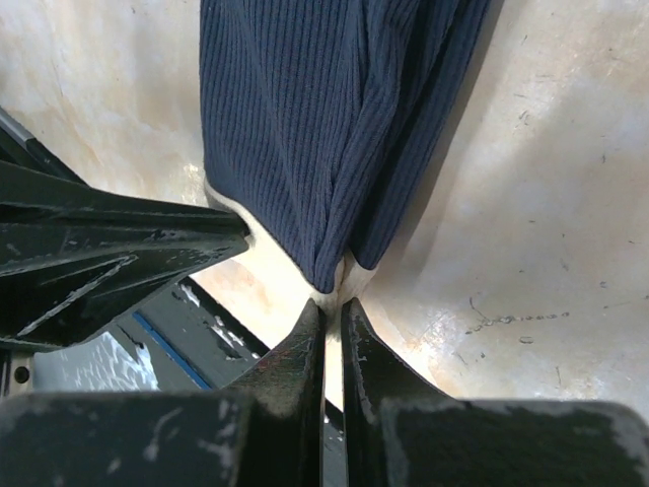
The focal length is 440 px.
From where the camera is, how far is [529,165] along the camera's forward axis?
0.338 ft

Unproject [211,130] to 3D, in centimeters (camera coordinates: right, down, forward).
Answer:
(-3.6, -3.6, 14.2)

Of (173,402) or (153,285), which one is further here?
(153,285)

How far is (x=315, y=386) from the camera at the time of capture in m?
0.08

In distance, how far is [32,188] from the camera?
129mm

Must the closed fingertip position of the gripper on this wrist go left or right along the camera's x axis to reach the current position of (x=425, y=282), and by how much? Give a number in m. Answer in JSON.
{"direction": "right", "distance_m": 0.027}

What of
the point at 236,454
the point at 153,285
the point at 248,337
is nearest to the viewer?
the point at 236,454

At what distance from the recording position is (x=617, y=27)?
0.270 ft

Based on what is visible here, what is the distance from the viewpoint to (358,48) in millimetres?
97

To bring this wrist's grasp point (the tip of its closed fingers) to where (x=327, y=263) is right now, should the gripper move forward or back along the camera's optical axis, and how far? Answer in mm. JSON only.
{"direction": "back", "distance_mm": 28}

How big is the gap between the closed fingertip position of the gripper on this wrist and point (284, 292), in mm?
45

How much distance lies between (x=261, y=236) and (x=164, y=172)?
0.07 meters

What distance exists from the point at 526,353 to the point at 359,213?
64mm

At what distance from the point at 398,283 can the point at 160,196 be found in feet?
0.45

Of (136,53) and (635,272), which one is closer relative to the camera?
(635,272)

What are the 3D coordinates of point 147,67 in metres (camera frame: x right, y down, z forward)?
(-0.074, -0.074, 0.189)

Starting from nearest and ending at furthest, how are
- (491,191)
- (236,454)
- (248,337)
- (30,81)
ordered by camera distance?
(236,454) → (491,191) → (248,337) → (30,81)

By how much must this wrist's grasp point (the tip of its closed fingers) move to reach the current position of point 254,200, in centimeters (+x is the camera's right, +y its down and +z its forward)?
(-2.6, -3.5, -1.2)

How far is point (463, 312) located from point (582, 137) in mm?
61

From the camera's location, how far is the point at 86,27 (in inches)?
8.19

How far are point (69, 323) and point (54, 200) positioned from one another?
0.186ft

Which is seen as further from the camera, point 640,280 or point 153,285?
point 153,285

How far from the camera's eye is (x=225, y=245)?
153 mm

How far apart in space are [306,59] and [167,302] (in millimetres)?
196

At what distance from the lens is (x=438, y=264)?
0.13m

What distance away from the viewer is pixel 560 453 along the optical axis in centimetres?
3.0

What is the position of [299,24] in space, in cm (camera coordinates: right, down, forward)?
(-0.6, -5.3, 10.7)
